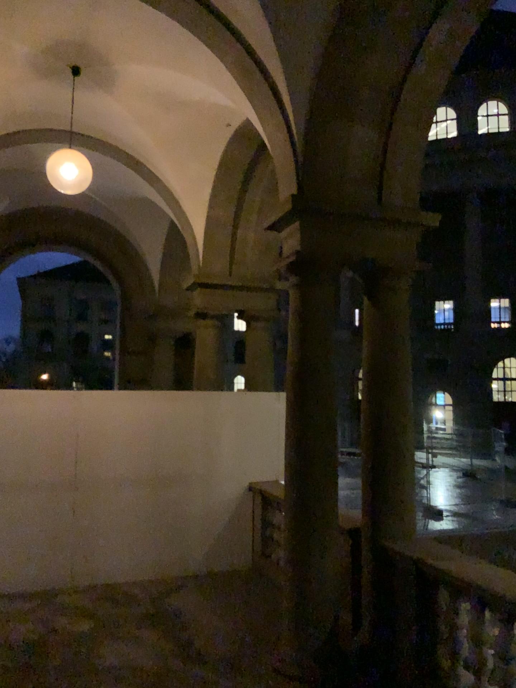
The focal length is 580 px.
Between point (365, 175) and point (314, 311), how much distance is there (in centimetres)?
117

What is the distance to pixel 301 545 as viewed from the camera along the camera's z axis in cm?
412

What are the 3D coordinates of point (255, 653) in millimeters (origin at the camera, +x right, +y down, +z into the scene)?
(-12, 2443, 4438)

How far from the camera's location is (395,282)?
4.52 m

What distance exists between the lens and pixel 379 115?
4.41 m

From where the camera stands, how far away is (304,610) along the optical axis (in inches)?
161

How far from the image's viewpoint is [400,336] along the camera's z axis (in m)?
4.52

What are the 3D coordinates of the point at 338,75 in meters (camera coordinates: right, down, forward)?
(0.59, -1.89, 4.16)

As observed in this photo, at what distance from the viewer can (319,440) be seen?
4195mm

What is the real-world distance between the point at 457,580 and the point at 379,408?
140 centimetres

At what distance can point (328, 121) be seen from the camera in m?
4.27

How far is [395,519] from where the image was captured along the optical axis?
4.34 meters

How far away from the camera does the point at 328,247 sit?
436cm

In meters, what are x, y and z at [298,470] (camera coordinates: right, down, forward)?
(0.30, 0.97, 4.18)
